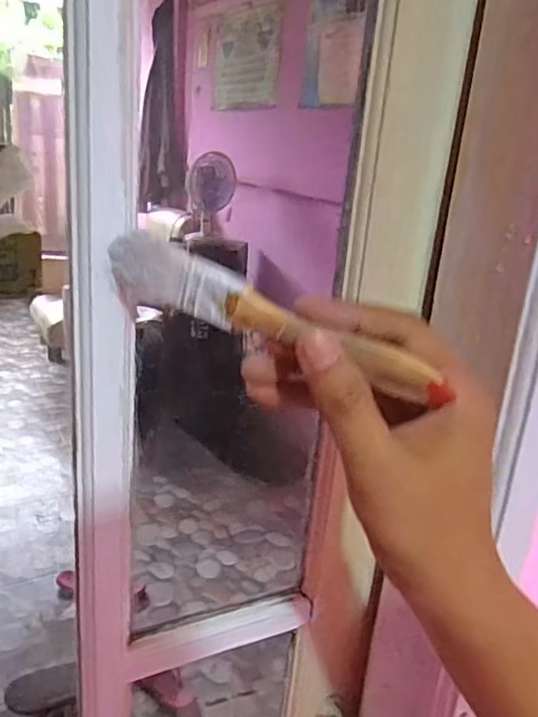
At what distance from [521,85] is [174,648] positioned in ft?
1.28

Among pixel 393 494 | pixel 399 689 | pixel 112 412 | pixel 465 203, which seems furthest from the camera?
pixel 399 689

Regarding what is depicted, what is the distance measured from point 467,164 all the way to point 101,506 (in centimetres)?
27.9

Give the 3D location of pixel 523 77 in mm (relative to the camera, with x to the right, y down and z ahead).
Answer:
(127, -140, 307)

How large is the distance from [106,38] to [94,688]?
362mm

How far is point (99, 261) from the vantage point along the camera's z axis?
28.5 centimetres

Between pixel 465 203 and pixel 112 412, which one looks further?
pixel 465 203

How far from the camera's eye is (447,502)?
0.24 metres

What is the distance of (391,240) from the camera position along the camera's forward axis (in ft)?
1.17

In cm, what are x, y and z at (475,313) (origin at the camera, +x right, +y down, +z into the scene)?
(11.6, -2.5, 34.6)

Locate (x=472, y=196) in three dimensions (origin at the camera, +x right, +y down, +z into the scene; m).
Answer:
(0.114, -0.091, 0.343)

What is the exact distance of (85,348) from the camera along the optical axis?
0.30 m

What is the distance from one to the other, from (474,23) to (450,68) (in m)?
0.03

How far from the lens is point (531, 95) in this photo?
0.30m

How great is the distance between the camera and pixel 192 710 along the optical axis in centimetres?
139.1

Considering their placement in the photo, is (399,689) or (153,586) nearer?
(399,689)

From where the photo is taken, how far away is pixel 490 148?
1.081 feet

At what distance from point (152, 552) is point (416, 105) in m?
1.78

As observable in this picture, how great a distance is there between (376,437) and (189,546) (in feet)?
6.03

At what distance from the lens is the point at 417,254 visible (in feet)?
1.22

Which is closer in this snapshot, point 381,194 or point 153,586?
point 381,194

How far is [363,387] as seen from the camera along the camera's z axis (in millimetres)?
248

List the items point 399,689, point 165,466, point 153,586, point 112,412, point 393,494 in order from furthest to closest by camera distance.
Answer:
point 165,466, point 153,586, point 399,689, point 112,412, point 393,494
